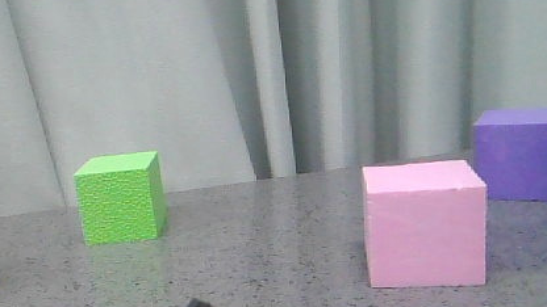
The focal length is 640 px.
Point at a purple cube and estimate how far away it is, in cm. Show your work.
Pixel: (518, 143)
Opposite edges: (520, 109), (520, 200)
Size in the image = 200 − 109 = 91 px
True size ≈ 7.2 cm
Depth = focal length × true size / size in the image = 640 × 7.2 / 91 = 50.6 cm
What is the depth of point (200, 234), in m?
0.516
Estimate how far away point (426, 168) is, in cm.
39.9
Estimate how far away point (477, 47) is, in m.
0.663
